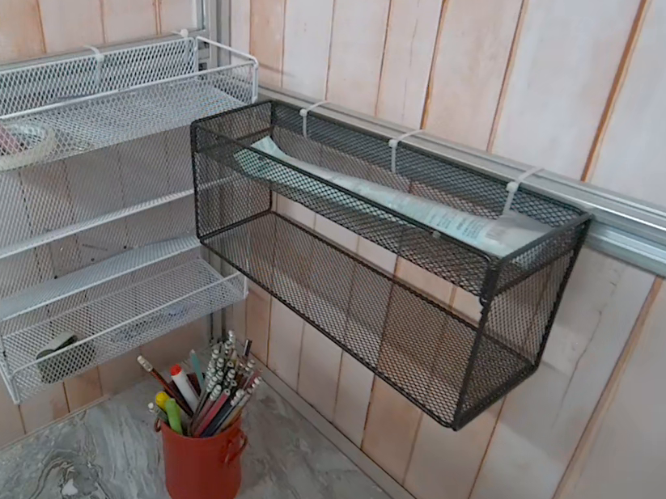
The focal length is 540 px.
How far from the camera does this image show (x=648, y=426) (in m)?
0.506

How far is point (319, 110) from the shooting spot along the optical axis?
0.583 m

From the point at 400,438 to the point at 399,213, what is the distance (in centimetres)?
38.1

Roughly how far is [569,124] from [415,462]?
0.398 meters

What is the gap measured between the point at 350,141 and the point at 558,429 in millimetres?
312

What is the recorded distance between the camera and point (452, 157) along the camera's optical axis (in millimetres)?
494

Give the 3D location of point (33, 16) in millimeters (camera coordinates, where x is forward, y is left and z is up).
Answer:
(531, 321, 236)

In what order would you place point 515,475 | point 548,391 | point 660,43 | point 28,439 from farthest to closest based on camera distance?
point 28,439 > point 515,475 > point 548,391 > point 660,43

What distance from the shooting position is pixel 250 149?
492 mm

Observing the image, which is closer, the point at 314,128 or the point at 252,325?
the point at 314,128

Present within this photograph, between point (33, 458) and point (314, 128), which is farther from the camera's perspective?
point (33, 458)

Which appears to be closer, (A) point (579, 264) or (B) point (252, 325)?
(A) point (579, 264)

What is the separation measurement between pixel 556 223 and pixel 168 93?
401 mm

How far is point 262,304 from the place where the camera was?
0.819 meters

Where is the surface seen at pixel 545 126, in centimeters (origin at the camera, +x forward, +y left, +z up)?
(48.6, -15.9, 9.0)

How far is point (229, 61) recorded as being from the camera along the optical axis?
682 mm

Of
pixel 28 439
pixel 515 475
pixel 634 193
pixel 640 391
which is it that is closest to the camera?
pixel 634 193

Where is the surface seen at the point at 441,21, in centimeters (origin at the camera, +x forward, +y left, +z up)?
(51.4, -8.7, 18.5)

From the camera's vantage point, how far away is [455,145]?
0.515m

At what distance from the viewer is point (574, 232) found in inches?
16.87

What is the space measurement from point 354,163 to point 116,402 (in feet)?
1.515

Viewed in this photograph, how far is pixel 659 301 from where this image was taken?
0.475m

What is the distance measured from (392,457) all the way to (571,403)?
24.6cm
